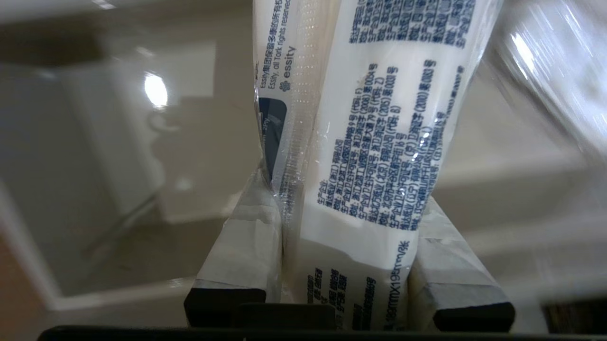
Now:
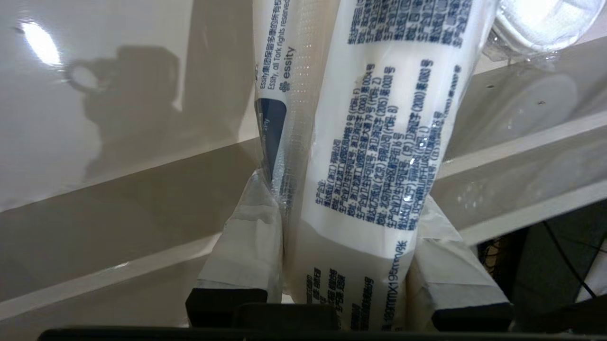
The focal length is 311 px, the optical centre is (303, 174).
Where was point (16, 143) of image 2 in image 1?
[221, 180]
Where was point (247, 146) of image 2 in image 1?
hidden
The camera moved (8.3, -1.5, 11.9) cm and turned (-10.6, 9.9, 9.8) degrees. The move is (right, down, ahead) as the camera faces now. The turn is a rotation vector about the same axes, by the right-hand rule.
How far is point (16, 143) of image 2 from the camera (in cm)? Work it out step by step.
Same point in image 1: (221, 180)
Lens distortion: small
Without the rotation = (221, 180) rotated by (10.6, -9.9, -9.8) degrees = (156, 141)
Parallax in x = 156 − 16 = 140 px
Pixels from centre = 156 − 303 = -147 px
Depth = (focal length × move right − pixels from centre × move ahead) ÷ parallax = (311 × 8.3 − (-147) × 11.9) ÷ 140 = (2581.3 − (-1749.3)) ÷ 140 = 4330.6 ÷ 140 = 30.9 cm
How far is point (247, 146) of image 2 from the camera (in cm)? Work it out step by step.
Same point in image 1: hidden, so can't triangulate
Depth by eye ≈ 36.6 cm
